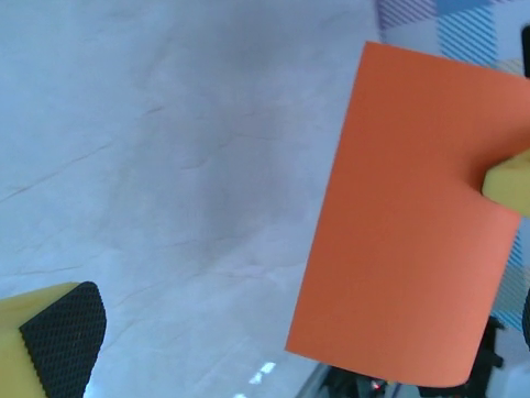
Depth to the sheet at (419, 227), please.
23.7 centimeters
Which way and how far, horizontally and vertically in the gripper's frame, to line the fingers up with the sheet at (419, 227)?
6.1 centimeters to the right, 7.4 centimeters down
